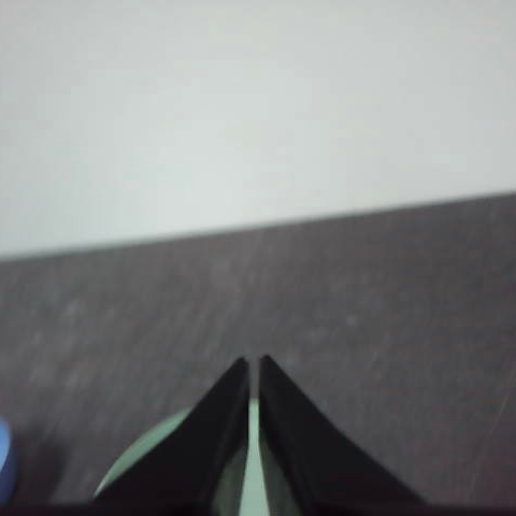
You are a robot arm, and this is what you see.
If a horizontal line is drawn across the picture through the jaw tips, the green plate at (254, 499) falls below it.
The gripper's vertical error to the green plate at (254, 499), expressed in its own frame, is 24.2 cm down.
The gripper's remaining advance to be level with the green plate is 18.2 cm.
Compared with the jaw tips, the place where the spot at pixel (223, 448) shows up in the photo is lower.
